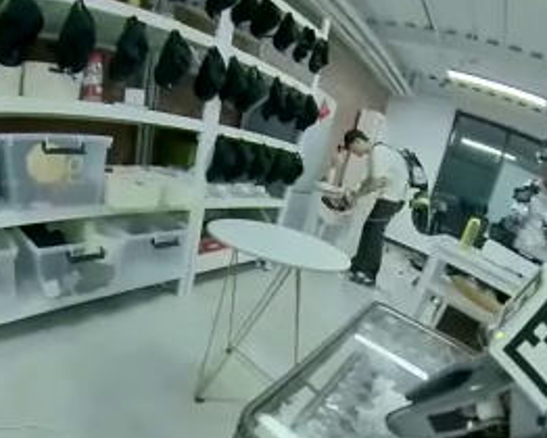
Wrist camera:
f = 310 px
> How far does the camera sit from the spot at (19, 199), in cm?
98.9
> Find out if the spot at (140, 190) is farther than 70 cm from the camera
yes
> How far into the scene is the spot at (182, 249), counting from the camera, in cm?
174.9
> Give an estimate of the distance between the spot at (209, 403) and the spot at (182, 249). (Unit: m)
0.915
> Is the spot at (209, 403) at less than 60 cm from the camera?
no
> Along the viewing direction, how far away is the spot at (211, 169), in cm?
182.6
